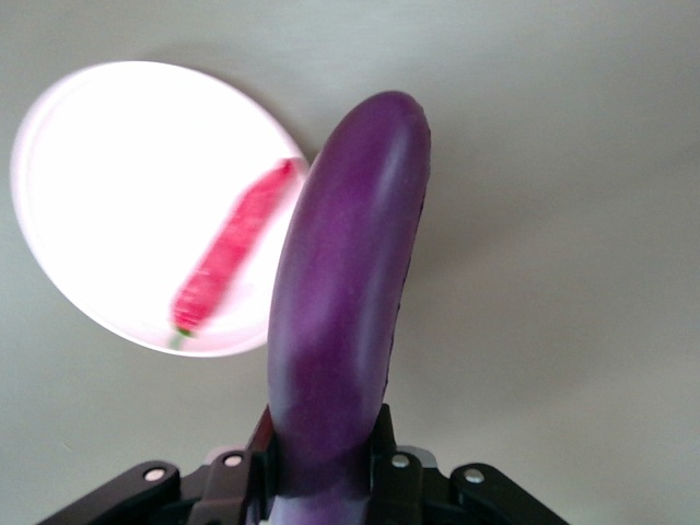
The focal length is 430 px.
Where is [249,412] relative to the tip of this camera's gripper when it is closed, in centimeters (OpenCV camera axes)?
(-8.0, 6.5, 20.6)

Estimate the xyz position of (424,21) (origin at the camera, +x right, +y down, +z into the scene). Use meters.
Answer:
(0.040, -0.137, 0.235)

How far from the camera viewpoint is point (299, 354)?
112mm

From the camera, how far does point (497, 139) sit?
0.26m

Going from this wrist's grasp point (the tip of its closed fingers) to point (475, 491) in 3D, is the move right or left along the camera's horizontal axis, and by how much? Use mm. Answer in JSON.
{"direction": "right", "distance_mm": 40}

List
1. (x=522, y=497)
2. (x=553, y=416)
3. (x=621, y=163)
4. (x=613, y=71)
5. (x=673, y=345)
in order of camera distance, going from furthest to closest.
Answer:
(x=553, y=416) → (x=673, y=345) → (x=621, y=163) → (x=613, y=71) → (x=522, y=497)

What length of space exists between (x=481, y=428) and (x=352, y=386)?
28.9 centimetres

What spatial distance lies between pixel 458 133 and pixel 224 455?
21.9 cm

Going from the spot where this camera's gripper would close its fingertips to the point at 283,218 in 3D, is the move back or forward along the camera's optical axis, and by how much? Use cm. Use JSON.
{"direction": "forward", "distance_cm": 11.6}

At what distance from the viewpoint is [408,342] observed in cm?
32.6

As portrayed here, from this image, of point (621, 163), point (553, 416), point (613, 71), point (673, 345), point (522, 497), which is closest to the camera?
point (522, 497)

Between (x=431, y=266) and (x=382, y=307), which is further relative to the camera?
(x=431, y=266)

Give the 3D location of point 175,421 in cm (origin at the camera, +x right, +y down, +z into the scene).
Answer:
(-16.1, 14.0, 38.2)

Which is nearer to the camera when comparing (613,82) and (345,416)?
(345,416)

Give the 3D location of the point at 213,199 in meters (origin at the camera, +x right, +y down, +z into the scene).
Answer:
(-0.093, -0.045, 0.282)

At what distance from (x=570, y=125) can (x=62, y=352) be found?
423mm

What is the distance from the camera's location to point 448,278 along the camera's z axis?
0.986 ft

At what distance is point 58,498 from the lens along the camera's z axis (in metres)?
0.44

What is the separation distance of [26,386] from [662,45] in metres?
0.54

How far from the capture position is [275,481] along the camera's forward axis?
132mm

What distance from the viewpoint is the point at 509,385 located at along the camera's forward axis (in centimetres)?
33.7

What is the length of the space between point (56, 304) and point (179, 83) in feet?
0.70

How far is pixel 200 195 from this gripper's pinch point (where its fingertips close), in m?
0.19

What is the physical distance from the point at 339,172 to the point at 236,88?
0.18 metres

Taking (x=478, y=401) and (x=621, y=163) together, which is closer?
(x=621, y=163)

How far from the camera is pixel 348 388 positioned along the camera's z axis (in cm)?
11.1

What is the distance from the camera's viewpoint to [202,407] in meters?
0.37
